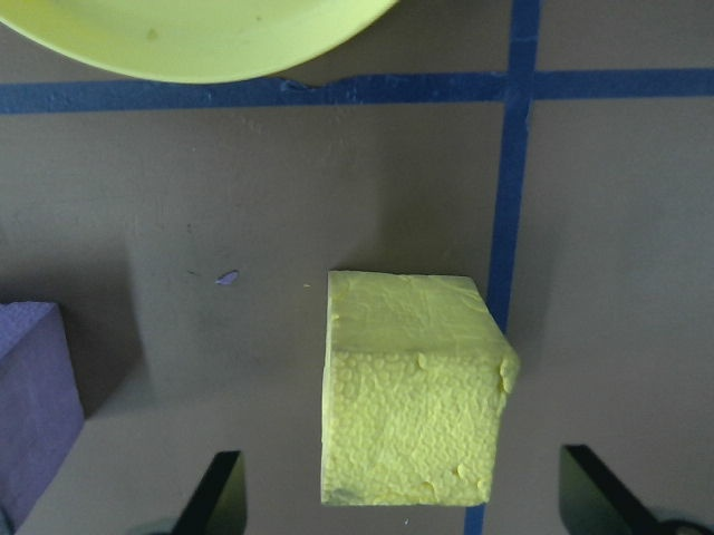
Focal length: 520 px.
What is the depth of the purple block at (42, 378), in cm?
19.5
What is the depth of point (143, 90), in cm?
17.5
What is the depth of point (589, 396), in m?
0.24
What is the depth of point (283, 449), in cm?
24.1
